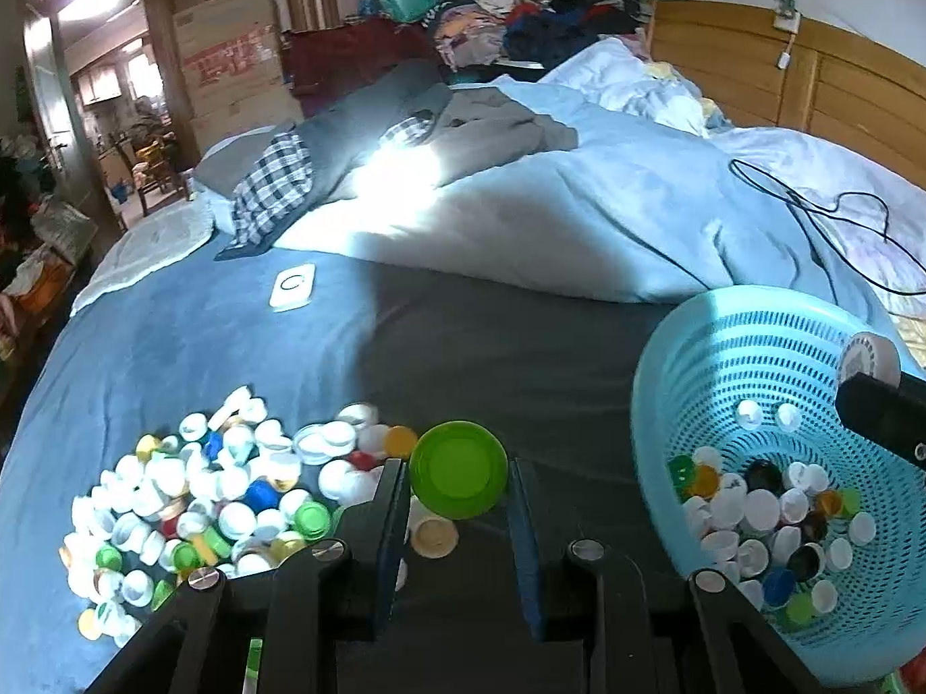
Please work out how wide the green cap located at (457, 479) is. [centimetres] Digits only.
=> 2.8
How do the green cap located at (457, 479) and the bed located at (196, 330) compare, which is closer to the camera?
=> green cap
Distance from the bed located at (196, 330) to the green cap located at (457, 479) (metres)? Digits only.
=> 0.570
